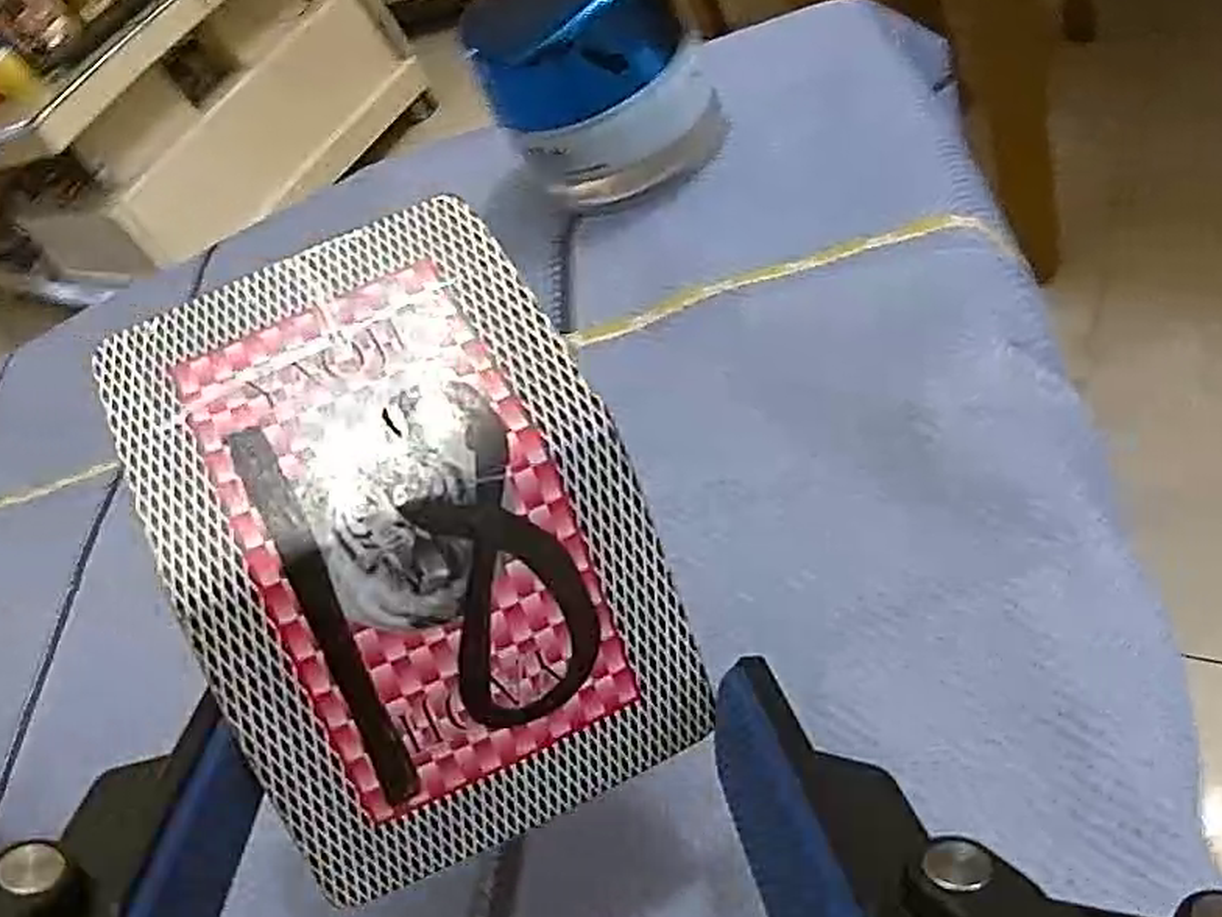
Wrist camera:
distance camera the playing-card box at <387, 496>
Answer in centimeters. ~10.1 cm
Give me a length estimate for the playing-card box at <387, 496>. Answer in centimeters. ~7.3 cm
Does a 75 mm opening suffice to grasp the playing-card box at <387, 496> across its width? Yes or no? Yes
